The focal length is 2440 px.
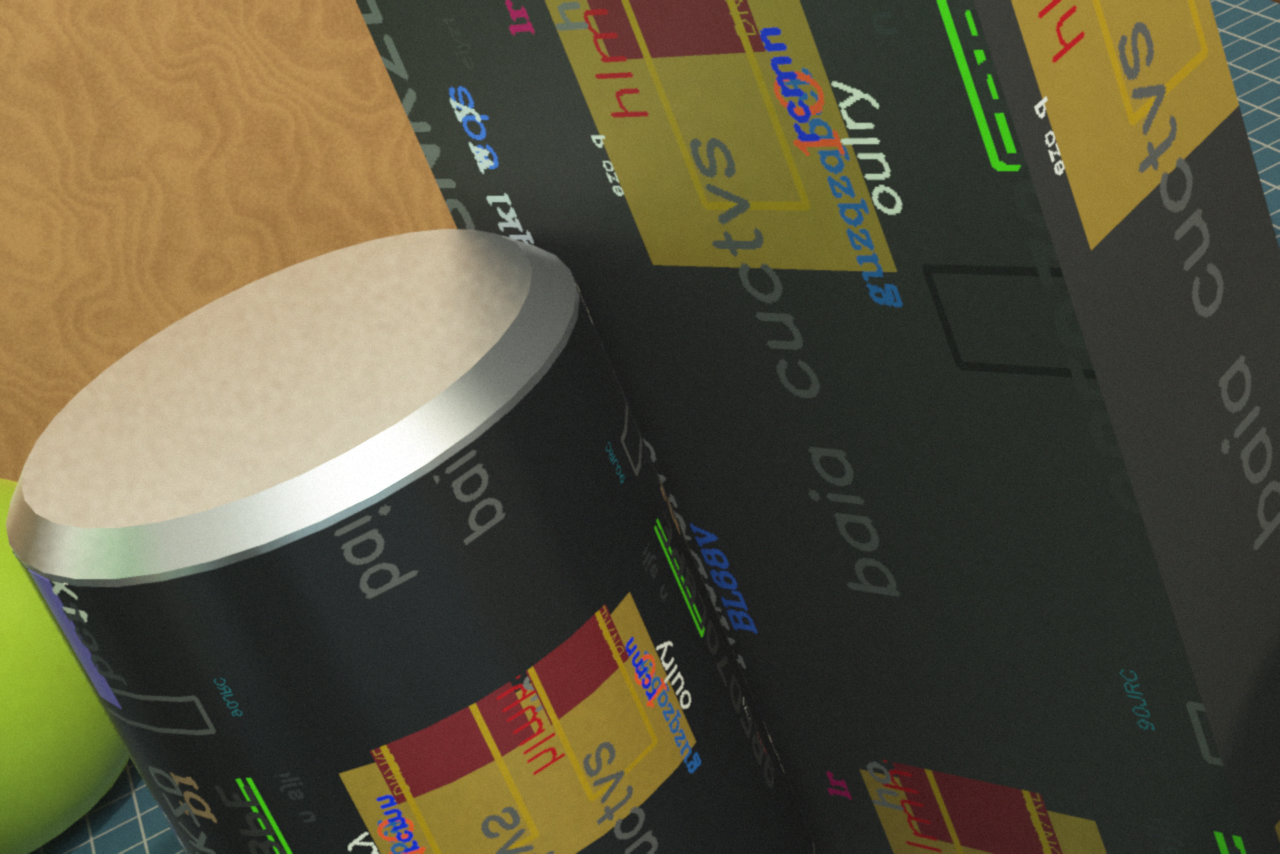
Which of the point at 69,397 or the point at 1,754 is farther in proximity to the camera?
the point at 69,397

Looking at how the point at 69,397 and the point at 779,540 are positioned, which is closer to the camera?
the point at 779,540

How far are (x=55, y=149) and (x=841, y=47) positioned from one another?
2.174ft

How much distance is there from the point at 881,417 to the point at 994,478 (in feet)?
0.051

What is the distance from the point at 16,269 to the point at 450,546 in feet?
2.147

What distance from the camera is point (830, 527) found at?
0.303 meters

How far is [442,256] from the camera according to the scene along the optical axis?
303 millimetres

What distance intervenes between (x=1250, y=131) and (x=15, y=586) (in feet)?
0.889

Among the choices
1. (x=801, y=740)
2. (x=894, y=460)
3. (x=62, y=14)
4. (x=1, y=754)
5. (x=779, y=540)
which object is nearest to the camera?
(x=894, y=460)

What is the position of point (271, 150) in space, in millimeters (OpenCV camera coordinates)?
(-136, -102, 897)

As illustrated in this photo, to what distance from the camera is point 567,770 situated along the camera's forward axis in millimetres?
280

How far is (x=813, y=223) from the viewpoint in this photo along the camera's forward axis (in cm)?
27.3

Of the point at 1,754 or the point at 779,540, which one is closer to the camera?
the point at 779,540

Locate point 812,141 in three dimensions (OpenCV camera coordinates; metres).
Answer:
(0.019, -0.031, 0.266)

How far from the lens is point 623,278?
0.302 meters

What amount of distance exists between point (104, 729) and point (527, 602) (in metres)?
0.172

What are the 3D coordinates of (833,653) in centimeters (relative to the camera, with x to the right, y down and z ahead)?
(2.5, 3.0, 31.8)

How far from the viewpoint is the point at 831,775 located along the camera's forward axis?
0.335 meters

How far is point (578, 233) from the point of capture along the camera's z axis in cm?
30.2

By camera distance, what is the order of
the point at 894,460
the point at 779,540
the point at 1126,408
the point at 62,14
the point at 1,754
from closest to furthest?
the point at 1126,408 → the point at 894,460 → the point at 779,540 → the point at 1,754 → the point at 62,14

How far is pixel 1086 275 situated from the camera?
0.839 feet

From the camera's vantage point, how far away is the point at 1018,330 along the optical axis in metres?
0.262

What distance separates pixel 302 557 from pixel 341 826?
3.5cm
